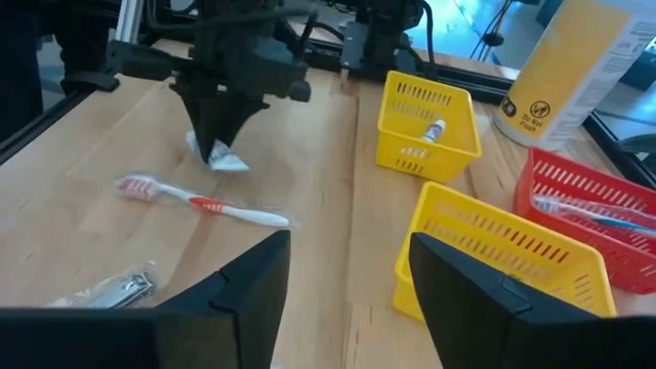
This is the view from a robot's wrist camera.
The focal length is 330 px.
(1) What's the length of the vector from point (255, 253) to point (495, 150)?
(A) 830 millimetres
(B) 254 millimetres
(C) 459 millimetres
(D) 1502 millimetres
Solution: C
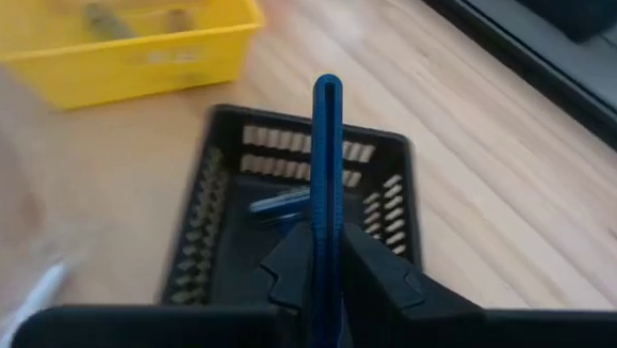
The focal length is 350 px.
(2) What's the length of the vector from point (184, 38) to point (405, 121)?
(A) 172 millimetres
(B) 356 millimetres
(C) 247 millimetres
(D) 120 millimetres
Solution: A
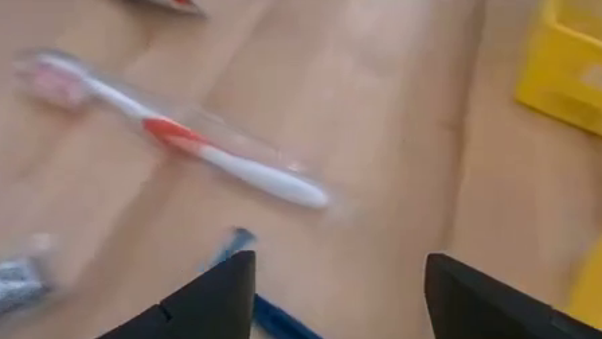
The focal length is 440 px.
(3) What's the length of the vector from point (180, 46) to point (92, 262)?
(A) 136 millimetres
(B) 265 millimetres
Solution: A
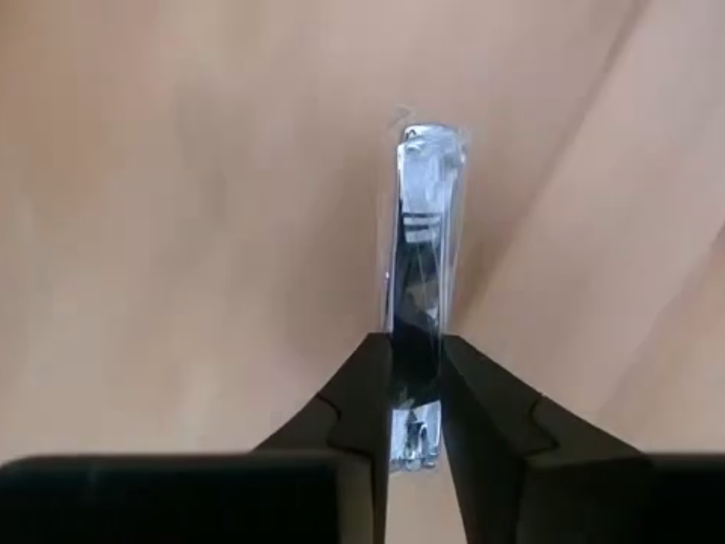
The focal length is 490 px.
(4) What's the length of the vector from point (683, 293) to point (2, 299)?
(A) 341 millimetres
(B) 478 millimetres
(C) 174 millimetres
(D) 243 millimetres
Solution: C
